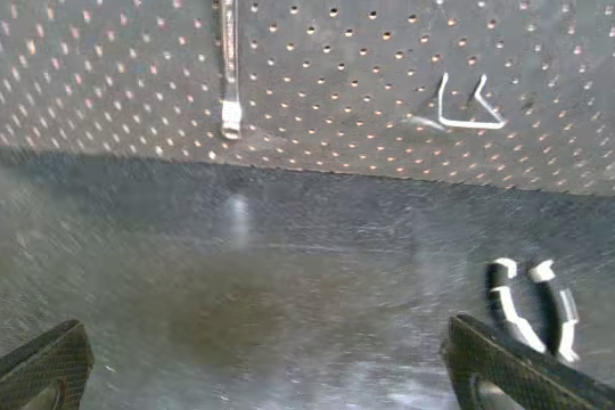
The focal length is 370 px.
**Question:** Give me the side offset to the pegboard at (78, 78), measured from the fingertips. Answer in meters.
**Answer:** 0.163 m to the left

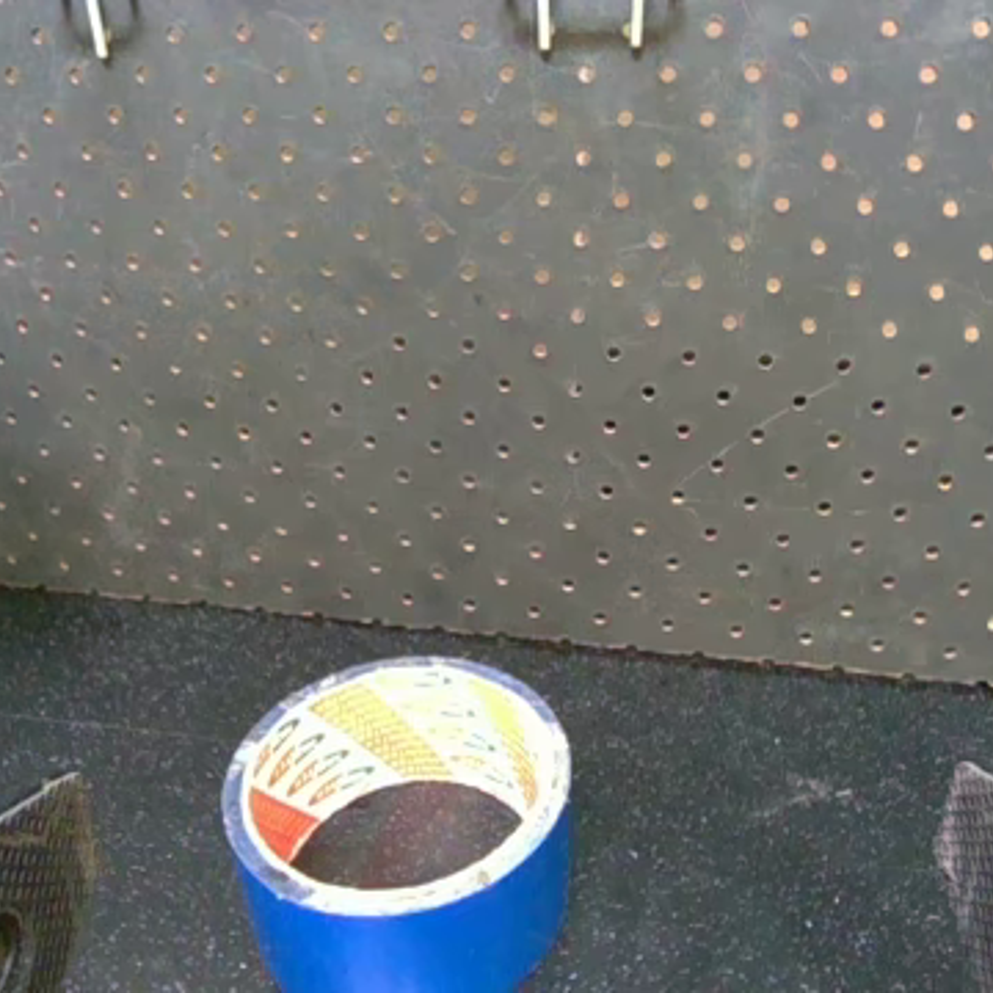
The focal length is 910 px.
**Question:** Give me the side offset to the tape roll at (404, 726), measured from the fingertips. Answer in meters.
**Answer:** 0.039 m to the left

